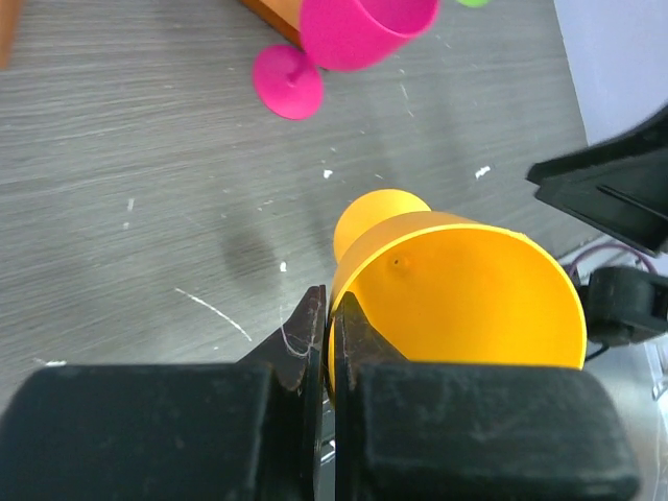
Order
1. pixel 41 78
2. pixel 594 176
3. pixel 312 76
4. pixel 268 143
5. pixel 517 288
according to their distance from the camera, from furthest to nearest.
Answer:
1. pixel 312 76
2. pixel 268 143
3. pixel 41 78
4. pixel 594 176
5. pixel 517 288

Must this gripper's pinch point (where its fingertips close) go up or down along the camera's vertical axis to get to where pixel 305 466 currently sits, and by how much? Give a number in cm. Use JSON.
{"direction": "down", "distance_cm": 1.9}

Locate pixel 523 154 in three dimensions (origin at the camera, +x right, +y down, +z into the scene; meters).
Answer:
(0.271, -0.139, 0.583)

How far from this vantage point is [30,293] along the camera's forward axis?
0.284 m

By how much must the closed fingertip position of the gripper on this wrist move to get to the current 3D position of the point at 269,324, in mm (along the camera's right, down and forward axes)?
(-56, 48, 221)

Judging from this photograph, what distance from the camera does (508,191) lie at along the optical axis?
55.9 centimetres

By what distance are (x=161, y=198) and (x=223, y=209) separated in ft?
0.170

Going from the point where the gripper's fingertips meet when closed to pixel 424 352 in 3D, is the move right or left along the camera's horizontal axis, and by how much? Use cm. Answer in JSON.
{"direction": "right", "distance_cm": 4.0}

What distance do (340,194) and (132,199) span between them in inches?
7.67

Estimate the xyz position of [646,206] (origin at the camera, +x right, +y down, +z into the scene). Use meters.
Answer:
(0.193, -0.029, 0.250)

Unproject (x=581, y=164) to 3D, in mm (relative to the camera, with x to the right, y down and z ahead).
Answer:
(185, -66, 303)

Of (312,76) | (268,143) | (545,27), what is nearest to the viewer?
(268,143)

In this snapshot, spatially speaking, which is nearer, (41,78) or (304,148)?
(41,78)

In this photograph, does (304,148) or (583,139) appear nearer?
(304,148)

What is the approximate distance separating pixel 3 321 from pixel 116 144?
0.490 feet

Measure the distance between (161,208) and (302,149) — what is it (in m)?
0.145

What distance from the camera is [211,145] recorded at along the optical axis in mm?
357

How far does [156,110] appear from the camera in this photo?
0.336 m

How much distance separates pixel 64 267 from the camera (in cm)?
29.5

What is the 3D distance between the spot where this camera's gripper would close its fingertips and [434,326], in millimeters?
54

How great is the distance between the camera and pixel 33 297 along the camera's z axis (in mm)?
284

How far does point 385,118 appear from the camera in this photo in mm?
459

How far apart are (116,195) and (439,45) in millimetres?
424

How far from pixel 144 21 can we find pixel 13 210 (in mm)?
185

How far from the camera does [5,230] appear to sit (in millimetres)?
280

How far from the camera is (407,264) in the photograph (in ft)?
0.657

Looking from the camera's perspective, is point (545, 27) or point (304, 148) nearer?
point (304, 148)
